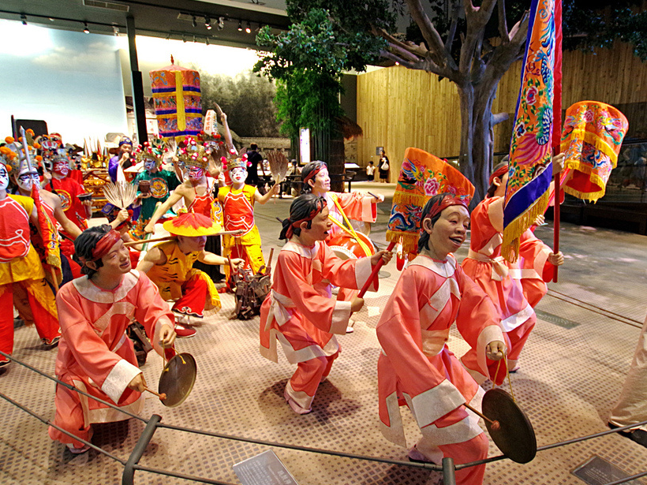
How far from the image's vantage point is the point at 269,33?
22.7 ft

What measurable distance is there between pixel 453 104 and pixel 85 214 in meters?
11.0

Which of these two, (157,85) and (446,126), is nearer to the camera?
(157,85)

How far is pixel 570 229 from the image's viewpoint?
793 centimetres

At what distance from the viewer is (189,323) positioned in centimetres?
379

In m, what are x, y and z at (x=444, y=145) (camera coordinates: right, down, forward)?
(4.17, -3.33, 12.98)

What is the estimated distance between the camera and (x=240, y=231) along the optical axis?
4.07 meters

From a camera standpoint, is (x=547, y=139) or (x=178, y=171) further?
(x=178, y=171)

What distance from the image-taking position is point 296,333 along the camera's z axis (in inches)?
95.5

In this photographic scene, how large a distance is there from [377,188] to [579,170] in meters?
12.3

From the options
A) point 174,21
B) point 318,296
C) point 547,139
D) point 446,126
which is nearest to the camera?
point 547,139

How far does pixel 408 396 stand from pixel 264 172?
32.1 ft

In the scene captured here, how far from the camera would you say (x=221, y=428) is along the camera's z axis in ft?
7.79

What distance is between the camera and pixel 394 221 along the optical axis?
8.30ft

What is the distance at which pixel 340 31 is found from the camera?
6969mm

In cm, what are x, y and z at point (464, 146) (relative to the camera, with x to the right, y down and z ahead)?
(293, -200, 782)

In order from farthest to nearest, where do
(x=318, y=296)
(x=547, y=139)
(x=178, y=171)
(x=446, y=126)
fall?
1. (x=446, y=126)
2. (x=178, y=171)
3. (x=318, y=296)
4. (x=547, y=139)

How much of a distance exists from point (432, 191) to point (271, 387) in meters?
1.71

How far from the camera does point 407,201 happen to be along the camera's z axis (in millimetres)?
2431

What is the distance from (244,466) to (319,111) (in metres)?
10.3

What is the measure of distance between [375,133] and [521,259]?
14.0 metres

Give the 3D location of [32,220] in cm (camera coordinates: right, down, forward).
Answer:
(-224, -18, 319)

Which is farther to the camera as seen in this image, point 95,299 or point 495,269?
point 495,269
